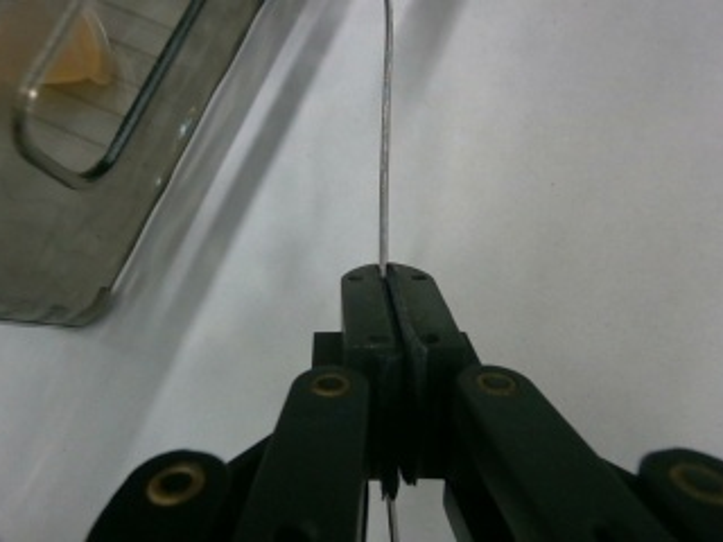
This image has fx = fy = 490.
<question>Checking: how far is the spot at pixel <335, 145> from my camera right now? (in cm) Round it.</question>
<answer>14</answer>
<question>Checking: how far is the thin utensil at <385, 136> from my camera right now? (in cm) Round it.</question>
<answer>14</answer>
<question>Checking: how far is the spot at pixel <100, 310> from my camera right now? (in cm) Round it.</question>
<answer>13</answer>
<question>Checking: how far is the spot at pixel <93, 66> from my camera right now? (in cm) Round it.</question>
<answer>14</answer>
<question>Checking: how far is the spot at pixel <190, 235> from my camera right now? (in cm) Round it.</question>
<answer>14</answer>
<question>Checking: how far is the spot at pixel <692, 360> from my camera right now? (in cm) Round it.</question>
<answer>13</answer>
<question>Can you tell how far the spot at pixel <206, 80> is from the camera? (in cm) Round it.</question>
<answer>13</answer>
